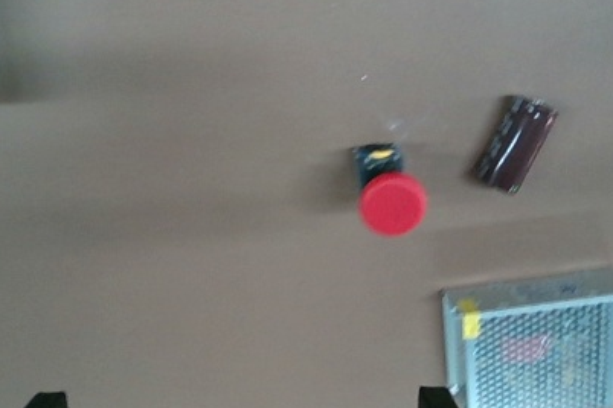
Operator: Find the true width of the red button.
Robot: Best guess: 3.8 centimeters.
